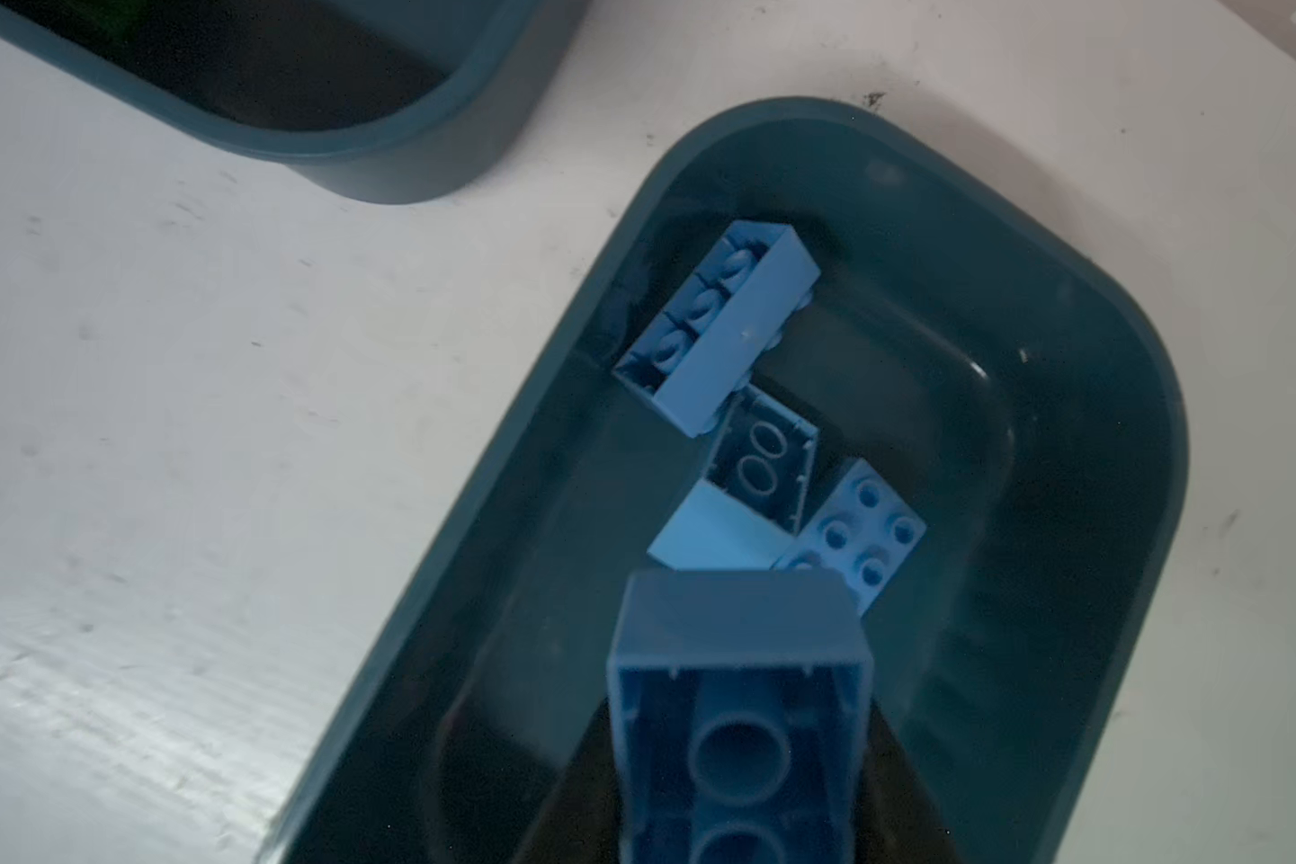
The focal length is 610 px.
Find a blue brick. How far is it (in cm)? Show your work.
Location: (737, 658)
Edge pixels: (613, 748), (863, 748)
Size in pixels = 863 − 613 = 250 px
Actual size ≈ 3.0 cm
Distance = focal length × actual size / size in pixels = 610 × 3.0 / 250 = 7.3 cm
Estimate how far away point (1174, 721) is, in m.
0.23
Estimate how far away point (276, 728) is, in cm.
18.0
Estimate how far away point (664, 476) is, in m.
0.20
